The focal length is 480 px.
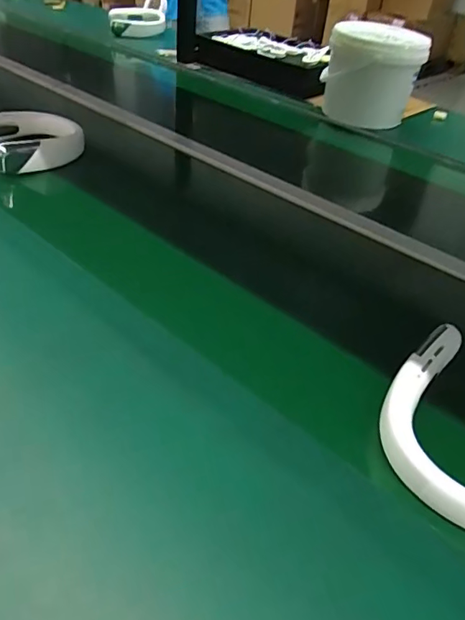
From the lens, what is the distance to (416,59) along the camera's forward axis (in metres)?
1.122

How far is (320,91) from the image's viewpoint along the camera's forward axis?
54.01 inches

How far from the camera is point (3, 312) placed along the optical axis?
0.571 m

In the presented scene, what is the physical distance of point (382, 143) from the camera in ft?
4.045

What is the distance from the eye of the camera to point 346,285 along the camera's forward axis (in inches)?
68.37

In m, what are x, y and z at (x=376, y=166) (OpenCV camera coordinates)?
(0.385, -0.383, 1.270)

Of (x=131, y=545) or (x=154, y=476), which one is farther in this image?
(x=154, y=476)

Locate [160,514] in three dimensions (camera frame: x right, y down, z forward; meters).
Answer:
(-0.060, 0.169, 0.392)

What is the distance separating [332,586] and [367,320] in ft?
4.589

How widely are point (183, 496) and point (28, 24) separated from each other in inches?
85.75

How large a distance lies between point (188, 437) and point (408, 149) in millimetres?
1049

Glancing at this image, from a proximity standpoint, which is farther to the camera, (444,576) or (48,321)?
(48,321)

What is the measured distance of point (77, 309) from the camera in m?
0.577

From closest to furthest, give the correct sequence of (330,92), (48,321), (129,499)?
(129,499) → (48,321) → (330,92)

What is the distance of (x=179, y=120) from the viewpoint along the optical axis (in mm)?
1490

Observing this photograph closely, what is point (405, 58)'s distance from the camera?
1113 mm

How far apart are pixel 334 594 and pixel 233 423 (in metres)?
0.164

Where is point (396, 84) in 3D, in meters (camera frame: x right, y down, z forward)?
(0.402, -0.550, 1.161)

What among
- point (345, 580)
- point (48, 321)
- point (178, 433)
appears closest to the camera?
point (345, 580)

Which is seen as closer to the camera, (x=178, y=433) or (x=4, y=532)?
(x=4, y=532)

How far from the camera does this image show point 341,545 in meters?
0.381

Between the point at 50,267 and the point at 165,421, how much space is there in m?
0.298

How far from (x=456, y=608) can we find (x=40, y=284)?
54.8 centimetres
